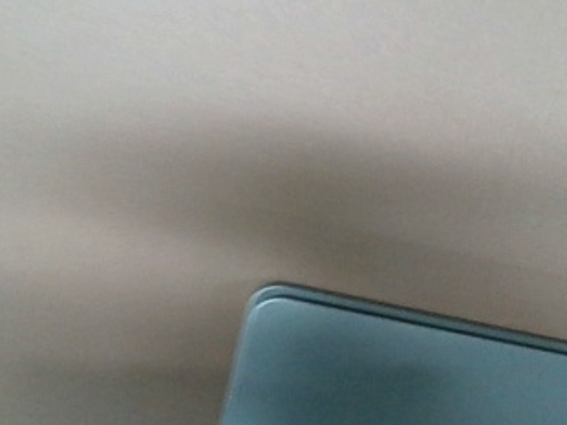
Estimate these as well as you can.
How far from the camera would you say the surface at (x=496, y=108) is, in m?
Approx. 0.244 m.

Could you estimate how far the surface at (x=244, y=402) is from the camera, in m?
Approx. 0.259 m.

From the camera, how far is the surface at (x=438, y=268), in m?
Approx. 0.257 m.

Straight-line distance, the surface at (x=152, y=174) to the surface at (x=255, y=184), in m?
Approx. 0.035 m.

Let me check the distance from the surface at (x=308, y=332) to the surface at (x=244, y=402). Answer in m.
Approx. 0.036 m.

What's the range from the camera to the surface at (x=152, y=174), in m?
Approx. 0.242 m.

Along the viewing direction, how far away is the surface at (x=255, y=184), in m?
Approx. 0.245 m.

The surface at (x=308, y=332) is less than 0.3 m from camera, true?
Yes.

